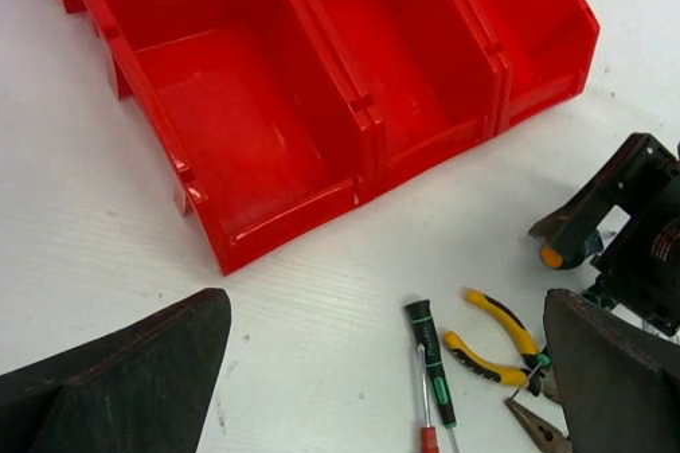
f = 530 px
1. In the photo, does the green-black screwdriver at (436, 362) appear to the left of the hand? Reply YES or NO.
NO
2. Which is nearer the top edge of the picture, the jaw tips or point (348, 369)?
the jaw tips
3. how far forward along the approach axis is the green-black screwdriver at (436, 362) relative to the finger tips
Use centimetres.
10
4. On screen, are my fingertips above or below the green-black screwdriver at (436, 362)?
above
